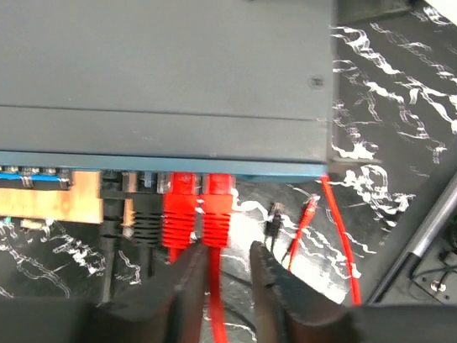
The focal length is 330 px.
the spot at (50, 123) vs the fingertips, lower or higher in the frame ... higher
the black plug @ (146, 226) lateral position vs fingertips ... 3cm to the left
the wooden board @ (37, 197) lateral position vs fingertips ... 24cm to the left
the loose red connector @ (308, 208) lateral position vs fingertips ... 10cm to the right
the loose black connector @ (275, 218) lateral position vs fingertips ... 6cm to the right
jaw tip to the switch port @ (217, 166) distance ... 4cm
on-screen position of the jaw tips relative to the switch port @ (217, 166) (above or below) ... below
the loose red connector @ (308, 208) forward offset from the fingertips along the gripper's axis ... 19cm
